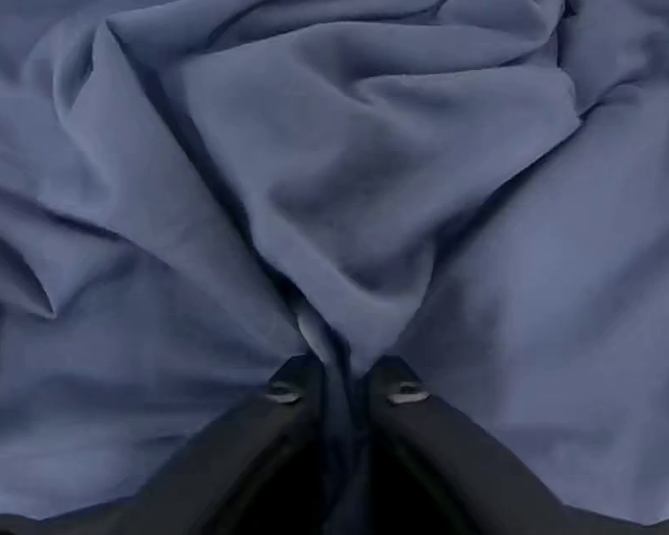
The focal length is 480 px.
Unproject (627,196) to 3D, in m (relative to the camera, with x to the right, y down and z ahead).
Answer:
(0.090, -0.018, 0.129)

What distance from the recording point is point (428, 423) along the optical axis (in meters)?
0.087

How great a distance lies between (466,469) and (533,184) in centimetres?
8.4

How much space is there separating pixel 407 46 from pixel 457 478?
0.364ft

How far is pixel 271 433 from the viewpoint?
8.5cm

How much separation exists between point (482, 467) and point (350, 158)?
0.262 ft

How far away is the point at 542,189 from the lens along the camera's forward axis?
125 millimetres

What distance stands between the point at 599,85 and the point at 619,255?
0.187 feet

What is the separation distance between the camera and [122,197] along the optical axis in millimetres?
114

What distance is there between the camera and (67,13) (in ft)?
0.411

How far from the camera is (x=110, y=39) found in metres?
0.116

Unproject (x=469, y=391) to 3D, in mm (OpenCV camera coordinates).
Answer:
(36, 35, 126)

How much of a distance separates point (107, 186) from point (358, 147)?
67mm

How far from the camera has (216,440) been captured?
0.081 meters

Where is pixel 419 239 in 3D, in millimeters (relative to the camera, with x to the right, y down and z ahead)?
(22, -7, 123)

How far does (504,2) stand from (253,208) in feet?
0.328

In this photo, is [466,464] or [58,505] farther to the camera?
[58,505]

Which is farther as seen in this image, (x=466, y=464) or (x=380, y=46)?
(x=380, y=46)

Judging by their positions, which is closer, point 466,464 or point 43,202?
point 466,464

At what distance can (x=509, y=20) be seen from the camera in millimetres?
128

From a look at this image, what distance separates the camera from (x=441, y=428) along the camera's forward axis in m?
0.085
